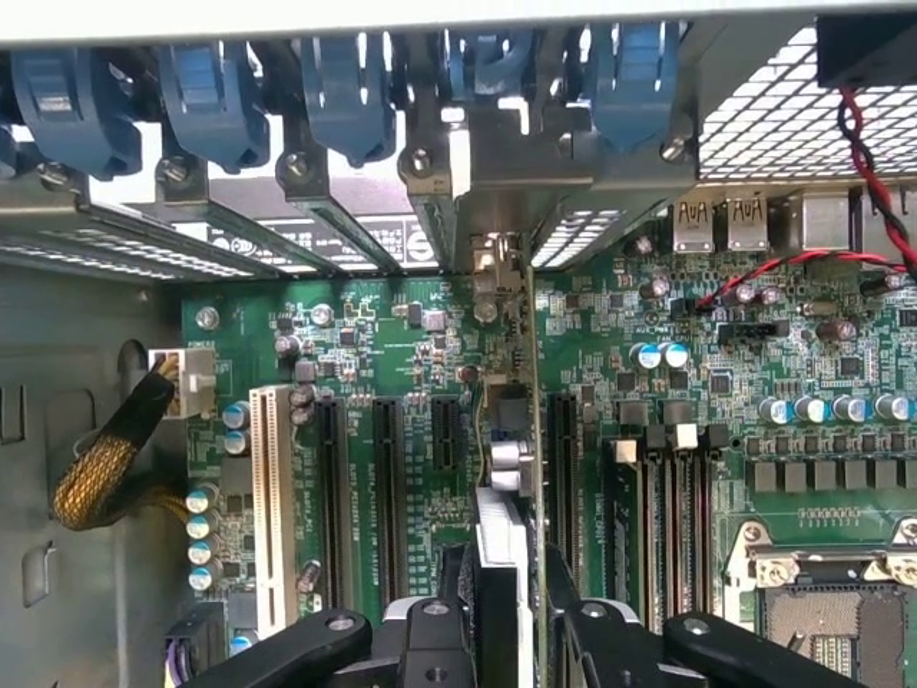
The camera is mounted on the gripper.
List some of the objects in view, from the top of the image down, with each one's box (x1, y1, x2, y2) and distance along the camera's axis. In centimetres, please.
blue plastic latch: [585, 23, 681, 152], 7.6 cm
blue plastic latch: [448, 30, 533, 100], 8.1 cm
blue plastic latch: [301, 34, 395, 168], 7.8 cm
blue plastic latch: [158, 42, 269, 173], 7.8 cm
blue plastic latch: [11, 49, 142, 181], 7.9 cm
red cable: [840, 87, 917, 264], 8.6 cm
red cable: [696, 249, 907, 308], 15.7 cm
green computer motherboard: [183, 254, 917, 687], 20.1 cm

